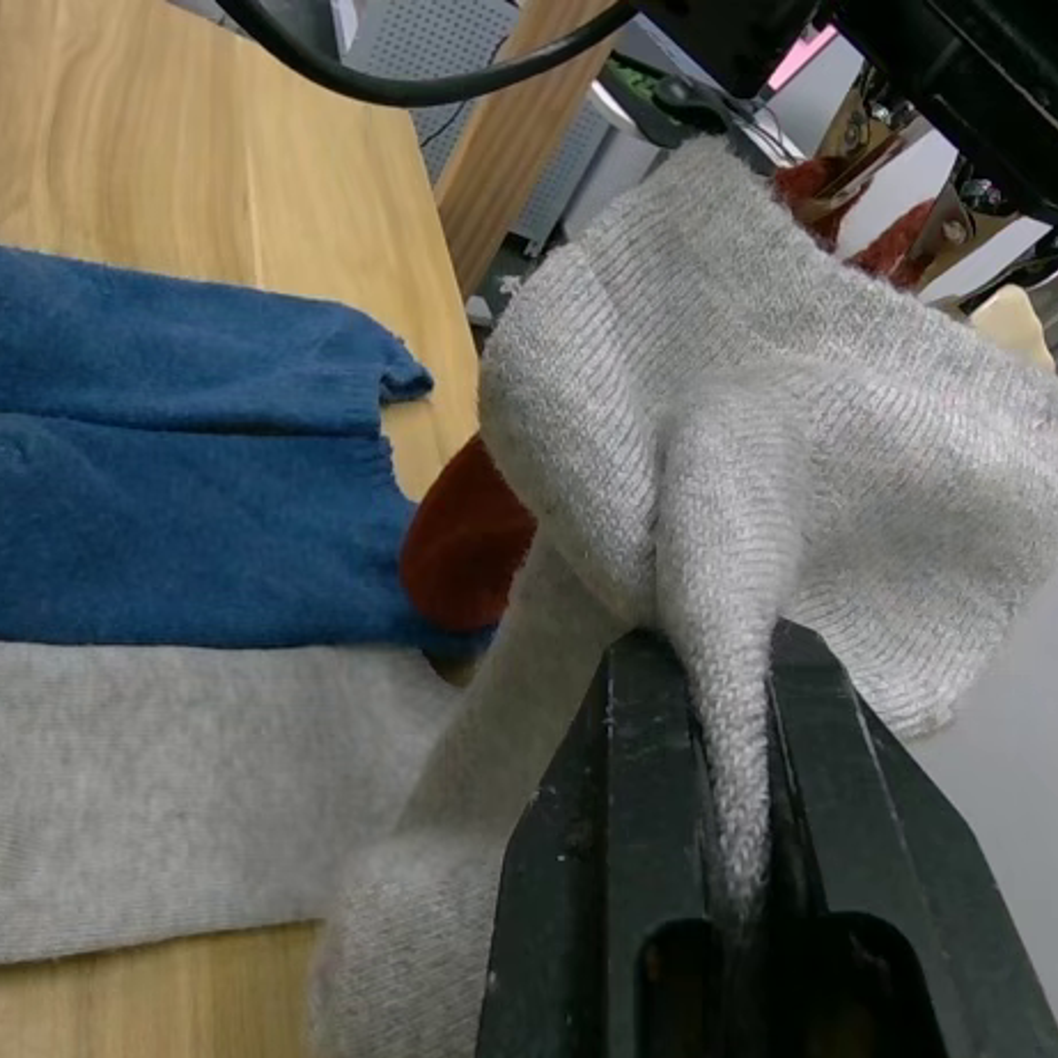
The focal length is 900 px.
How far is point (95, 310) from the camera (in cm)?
31.2
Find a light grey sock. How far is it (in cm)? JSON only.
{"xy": [102, 797], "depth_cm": 21.4}
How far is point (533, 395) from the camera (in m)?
0.096
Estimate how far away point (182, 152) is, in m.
0.418
